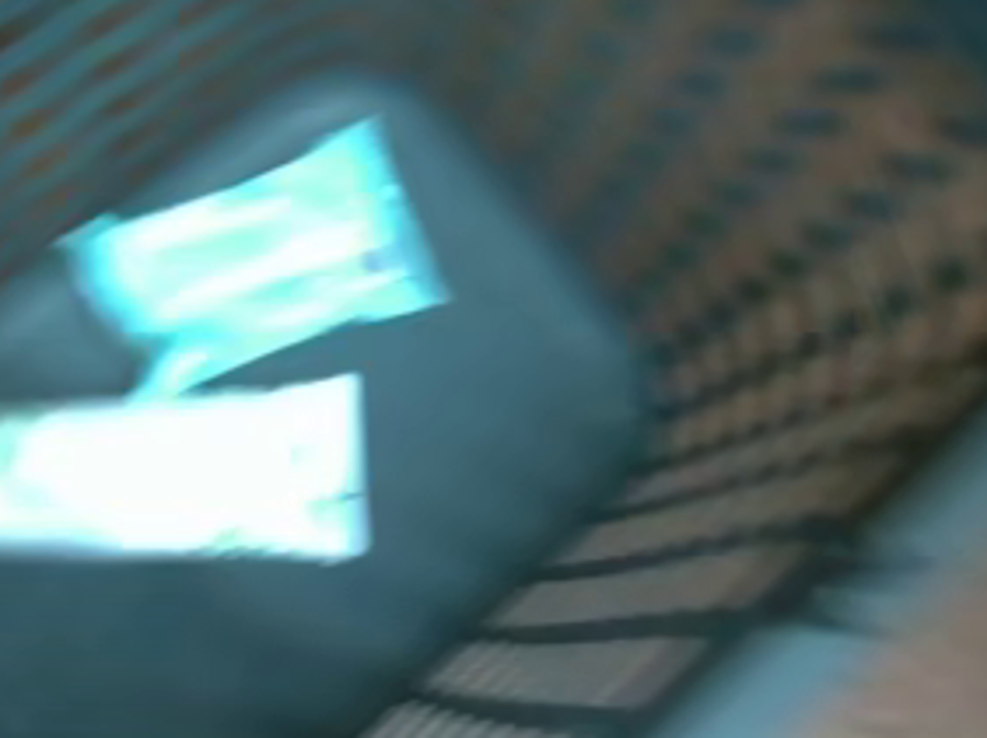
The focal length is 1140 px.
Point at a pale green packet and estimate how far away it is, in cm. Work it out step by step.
Position in the image: (288, 257)
Edges: (109, 320), (408, 210)
Apparent size = √((408 - 109)² + (320 - 210)²) = 319 px
Actual size ≈ 13.6 cm
Distance = focal length · actual size / apparent size = 1140 · 13.6 / 319 = 48.6 cm
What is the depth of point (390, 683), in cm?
46.2
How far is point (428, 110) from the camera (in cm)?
50.2
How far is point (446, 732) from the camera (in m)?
0.37
